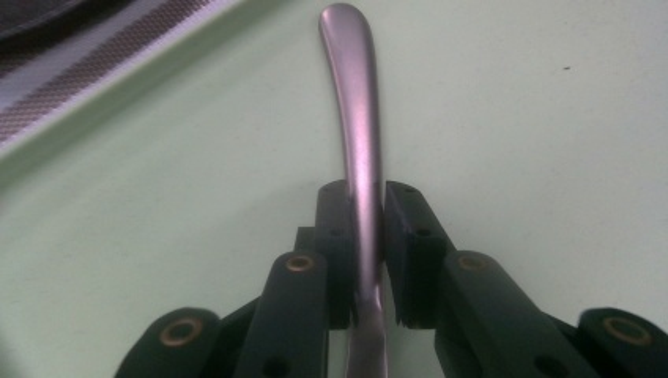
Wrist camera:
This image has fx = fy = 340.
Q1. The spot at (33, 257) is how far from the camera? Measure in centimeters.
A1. 10.8cm

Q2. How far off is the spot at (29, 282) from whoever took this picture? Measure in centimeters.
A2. 10.6cm

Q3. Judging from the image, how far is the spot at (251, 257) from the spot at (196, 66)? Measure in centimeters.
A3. 7.0cm

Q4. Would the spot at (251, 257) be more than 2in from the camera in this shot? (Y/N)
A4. Y

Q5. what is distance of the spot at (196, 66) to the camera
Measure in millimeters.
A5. 121mm

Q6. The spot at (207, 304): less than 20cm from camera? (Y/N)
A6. Y

